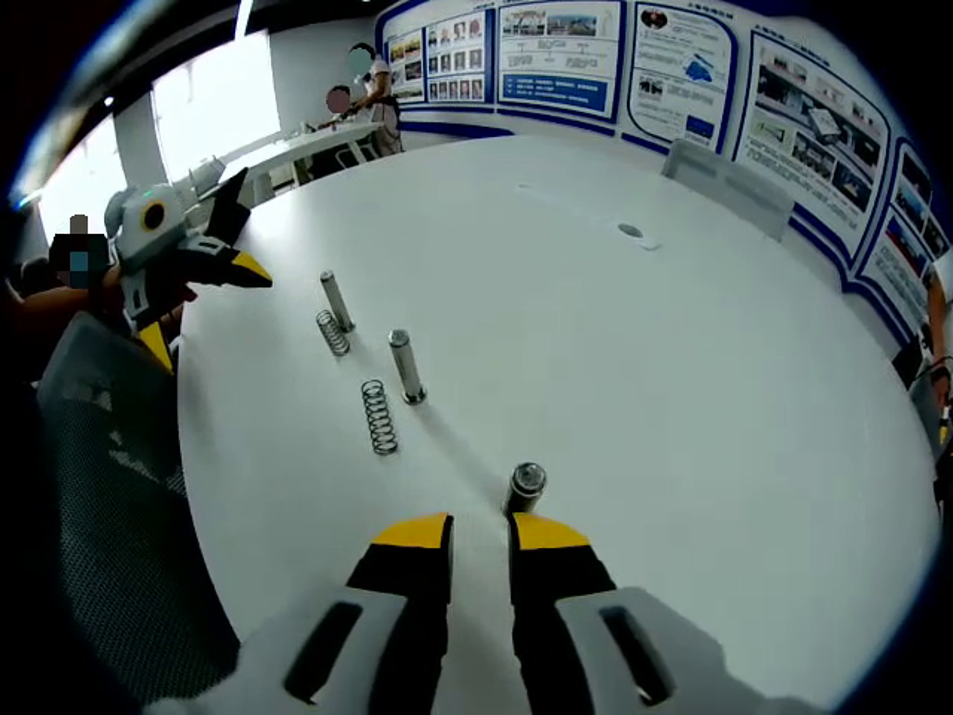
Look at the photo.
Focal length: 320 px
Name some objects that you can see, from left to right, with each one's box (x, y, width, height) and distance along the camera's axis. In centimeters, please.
1. white table: [179, 137, 759, 577], 18.2 cm
2. white table: [219, 121, 162, 83], 125.1 cm
3. white chair: [270, 164, 26, 28], 298.7 cm
4. metal spring: [316, 310, 34, 46], 23.9 cm
5. metal cylinder: [320, 271, 34, 61], 21.2 cm
6. metal spring: [362, 380, 36, 76], 20.1 cm
7. metal cylinder: [389, 329, 37, 76], 20.4 cm
8. metal cylinder: [503, 462, 43, 52], 12.0 cm

